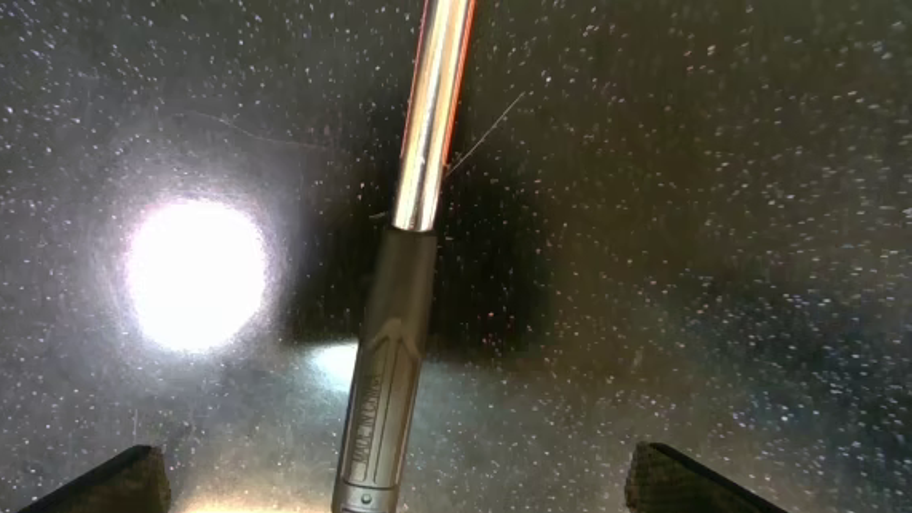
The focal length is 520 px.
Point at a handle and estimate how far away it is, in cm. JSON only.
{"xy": [379, 416], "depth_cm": 12.5}
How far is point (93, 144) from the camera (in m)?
0.121
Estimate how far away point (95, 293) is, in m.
0.130
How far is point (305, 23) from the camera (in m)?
0.114
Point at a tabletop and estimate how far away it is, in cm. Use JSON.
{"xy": [687, 240], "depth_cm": 12.5}
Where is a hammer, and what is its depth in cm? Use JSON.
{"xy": [401, 272], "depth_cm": 11.6}
